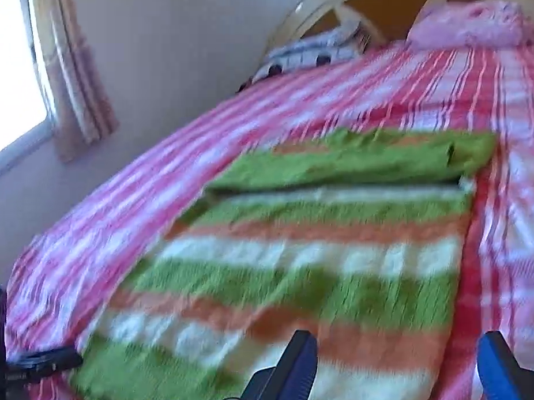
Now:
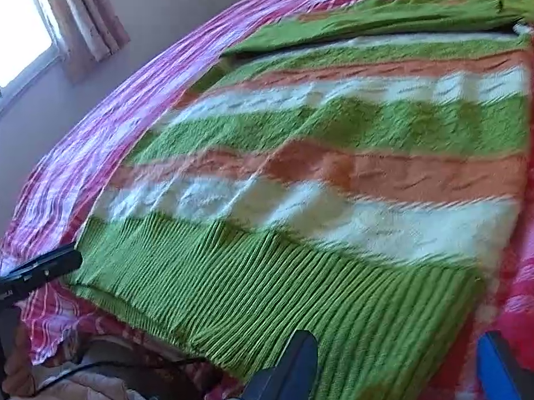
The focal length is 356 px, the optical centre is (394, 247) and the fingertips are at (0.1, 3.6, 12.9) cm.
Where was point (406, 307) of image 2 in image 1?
out of view
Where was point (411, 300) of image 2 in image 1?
out of view
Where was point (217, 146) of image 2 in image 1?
[206, 296]
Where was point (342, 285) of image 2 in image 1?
out of view
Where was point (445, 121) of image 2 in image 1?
[388, 298]
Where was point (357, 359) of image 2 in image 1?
out of view
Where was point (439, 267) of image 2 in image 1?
out of view
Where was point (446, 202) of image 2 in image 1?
[384, 372]
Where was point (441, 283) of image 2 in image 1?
out of view
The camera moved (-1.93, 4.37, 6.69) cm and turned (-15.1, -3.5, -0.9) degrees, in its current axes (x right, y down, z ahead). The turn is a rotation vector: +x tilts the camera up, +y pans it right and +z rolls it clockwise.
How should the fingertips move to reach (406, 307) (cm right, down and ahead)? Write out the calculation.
Same point in image 1: out of view, so can't triangulate
Estimated depth ≈ 13.7 cm
Right of the camera = (x − centre x) × depth / focal length = (406 − 394) × 13.7 / 356 = 0.5 cm
Down from the camera = (y − centre y) × depth / focal length = (307 − 247) × 13.7 / 356 = 2.3 cm
From the fingertips = (right, down, depth) − fingertips = (0.5, 2.3, 13.7) − (0.1, 3.6, 12.9) = (0.4, -1.3, 0.8) cm
Between the fingers? maybe
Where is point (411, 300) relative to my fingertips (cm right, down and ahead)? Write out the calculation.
Same point in image 1: out of view, so can't triangulate
Estimated depth ≈ 13.8 cm
Right of the camera = (x − centre x) × depth / focal length = (411 − 394) × 13.8 / 356 = 0.7 cm
Down from the camera = (y − centre y) × depth / focal length = (300 − 247) × 13.8 / 356 = 2.1 cm
From the fingertips = (right, down, depth) − fingertips = (0.7, 2.1, 13.8) − (0.1, 3.6, 12.9) = (0.6, -1.5, 0.9) cm
Between the fingers? maybe
